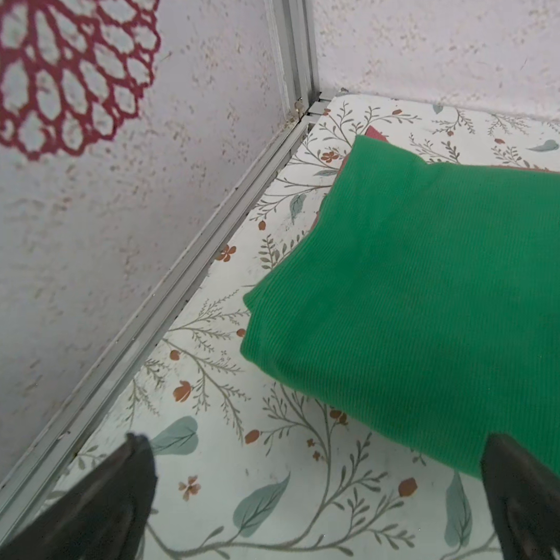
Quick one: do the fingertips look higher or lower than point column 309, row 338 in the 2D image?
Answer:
In the 2D image, the fingertips appear lower than point column 309, row 338.
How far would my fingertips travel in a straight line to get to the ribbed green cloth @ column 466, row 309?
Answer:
The ribbed green cloth lies roughly 0.097 m from the fingertips.
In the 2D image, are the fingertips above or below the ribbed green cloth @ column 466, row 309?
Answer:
The fingertips appear below the ribbed green cloth @ column 466, row 309 in the 2D image.
